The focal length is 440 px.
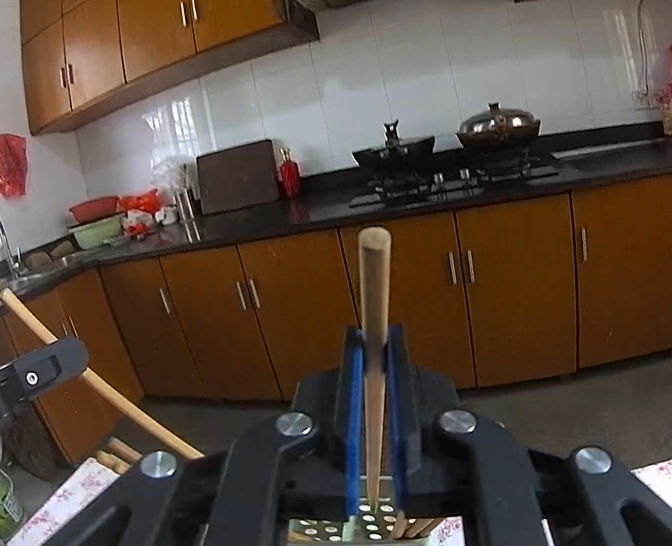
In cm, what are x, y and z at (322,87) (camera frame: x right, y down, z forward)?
(-7.0, -79.7, 177.8)

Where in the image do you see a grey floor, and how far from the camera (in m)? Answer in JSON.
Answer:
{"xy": [660, 408], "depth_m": 1.077}

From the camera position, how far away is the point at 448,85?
164.0 centimetres

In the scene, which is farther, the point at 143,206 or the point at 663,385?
the point at 143,206

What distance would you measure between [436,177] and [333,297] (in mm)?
531

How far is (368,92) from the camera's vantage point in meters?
1.734

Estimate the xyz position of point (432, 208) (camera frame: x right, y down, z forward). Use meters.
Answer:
(0.289, -0.193, 1.284)

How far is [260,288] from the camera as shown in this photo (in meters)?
1.523

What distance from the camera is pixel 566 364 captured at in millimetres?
1359

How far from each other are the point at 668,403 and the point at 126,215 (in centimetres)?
246.0

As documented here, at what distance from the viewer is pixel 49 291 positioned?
1452 mm

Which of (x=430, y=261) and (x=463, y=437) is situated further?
(x=430, y=261)

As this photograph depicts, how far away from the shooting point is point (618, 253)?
1180 mm

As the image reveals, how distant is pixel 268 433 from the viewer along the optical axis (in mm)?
76

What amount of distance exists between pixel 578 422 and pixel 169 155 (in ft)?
7.018

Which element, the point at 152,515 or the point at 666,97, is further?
the point at 666,97

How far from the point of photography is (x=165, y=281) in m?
1.624

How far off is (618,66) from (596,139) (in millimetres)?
346
